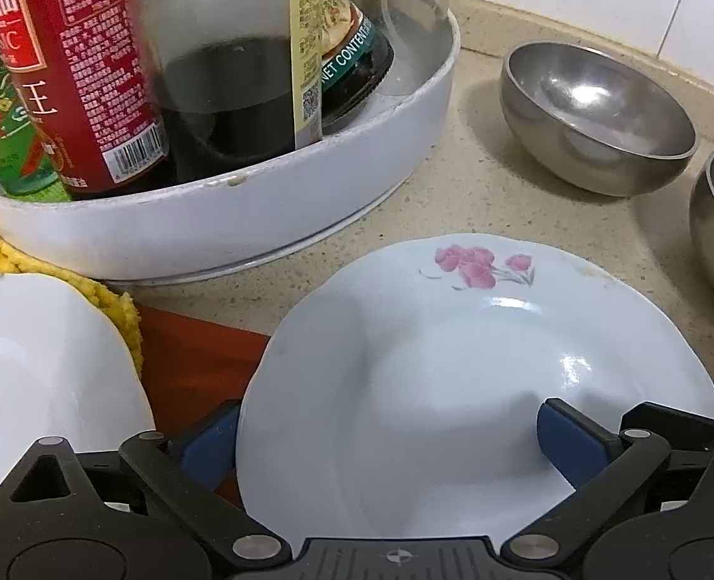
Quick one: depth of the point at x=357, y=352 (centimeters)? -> Roughly 15.7 centimeters.
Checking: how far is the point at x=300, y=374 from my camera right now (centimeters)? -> Estimated at 14.8 centimeters.
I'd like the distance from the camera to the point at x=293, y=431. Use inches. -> Depth: 5.4 inches.
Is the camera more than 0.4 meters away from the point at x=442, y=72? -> no
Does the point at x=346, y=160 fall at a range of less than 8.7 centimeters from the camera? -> no
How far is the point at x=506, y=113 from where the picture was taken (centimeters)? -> It's 22.8 centimeters away.
